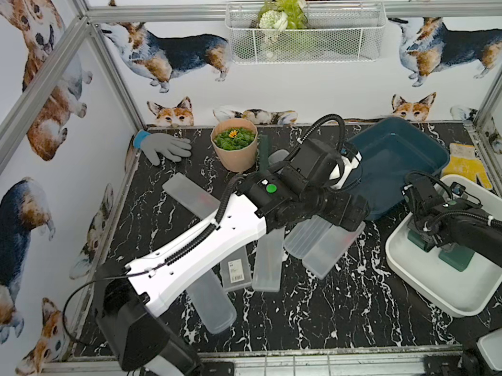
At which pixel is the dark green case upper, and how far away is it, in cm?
(265, 133), 122.8 cm
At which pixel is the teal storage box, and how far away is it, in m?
(408, 160), 1.077 m
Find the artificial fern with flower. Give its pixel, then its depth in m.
(281, 21), 0.831 m
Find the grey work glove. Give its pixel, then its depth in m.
(155, 145), 1.186 m
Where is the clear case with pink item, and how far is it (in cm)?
(200, 203), 102.5 cm
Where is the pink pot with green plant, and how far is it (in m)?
(235, 140), 1.033 m
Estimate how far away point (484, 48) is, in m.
1.07
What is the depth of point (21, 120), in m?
0.68
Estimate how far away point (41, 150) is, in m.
0.78
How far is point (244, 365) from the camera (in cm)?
78.5
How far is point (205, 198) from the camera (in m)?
1.03
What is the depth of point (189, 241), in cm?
46.0
